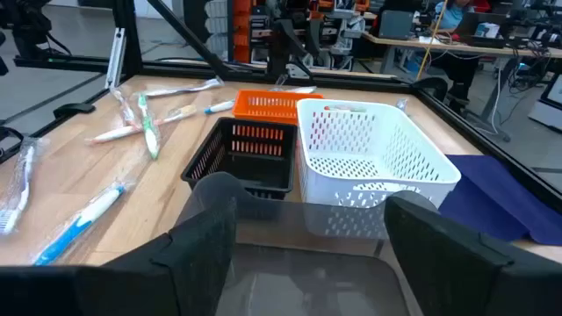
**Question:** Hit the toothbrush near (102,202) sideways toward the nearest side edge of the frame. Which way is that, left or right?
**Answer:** left

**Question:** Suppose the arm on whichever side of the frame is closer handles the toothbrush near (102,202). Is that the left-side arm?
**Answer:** yes

